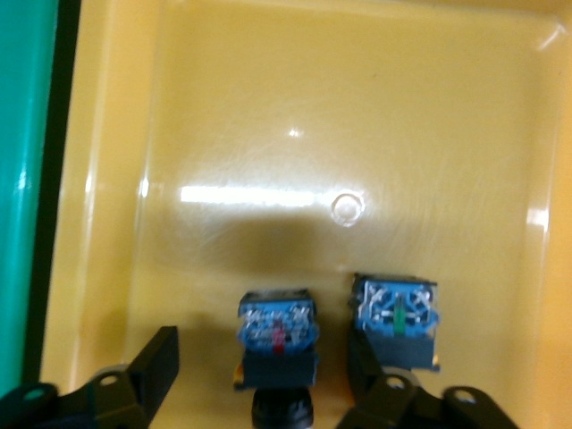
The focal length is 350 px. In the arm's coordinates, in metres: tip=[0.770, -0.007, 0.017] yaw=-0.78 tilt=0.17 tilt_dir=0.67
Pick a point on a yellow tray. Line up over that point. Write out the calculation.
Yellow tray: at (261, 143)
Spot straight below the gripper: (265, 341)
Error right in the image: about -0.002 m
Error up in the image: about 0.098 m
Image right, in the arm's axes = (cos(yaw), sin(yaw)) = (cos(-0.78), sin(-0.78)) = (0.711, -0.703)
Image up, in the arm's axes = (-sin(yaw), cos(yaw)) = (0.703, 0.711)
Move = error right * image right + error up * image up = -0.002 * (0.711, -0.703) + 0.098 * (0.703, 0.711) = (0.067, 0.071) m
Goal = tip + move = (0.770, -0.007) + (0.067, 0.071) = (0.837, 0.064) m
Distance to move = sqrt(0.067^2 + 0.071^2) = 0.098 m
Lined up before the move (within 0.02 m)? 0.098 >= 0.02, so no
